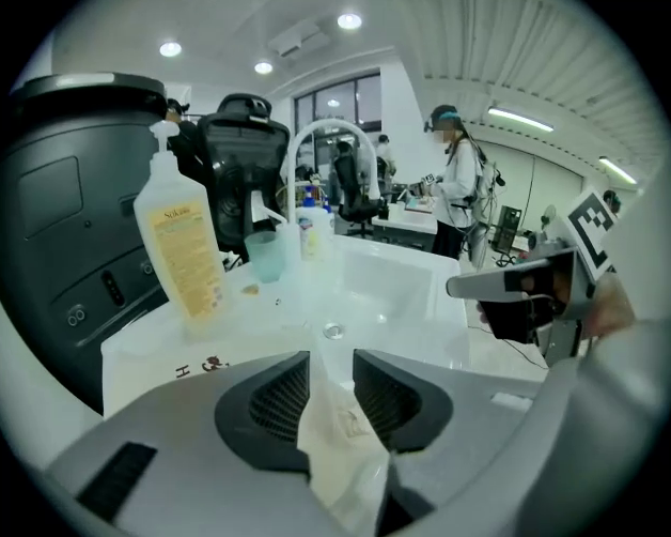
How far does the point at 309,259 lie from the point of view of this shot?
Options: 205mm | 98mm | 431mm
431mm
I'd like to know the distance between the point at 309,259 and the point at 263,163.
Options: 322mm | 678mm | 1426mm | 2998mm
678mm
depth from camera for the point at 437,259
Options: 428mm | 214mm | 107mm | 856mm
428mm
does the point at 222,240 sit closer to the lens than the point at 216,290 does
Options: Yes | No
No
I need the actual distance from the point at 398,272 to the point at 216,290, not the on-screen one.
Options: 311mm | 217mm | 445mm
445mm
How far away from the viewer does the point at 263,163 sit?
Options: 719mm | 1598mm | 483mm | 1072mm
719mm
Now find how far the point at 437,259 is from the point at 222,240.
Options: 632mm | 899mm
899mm
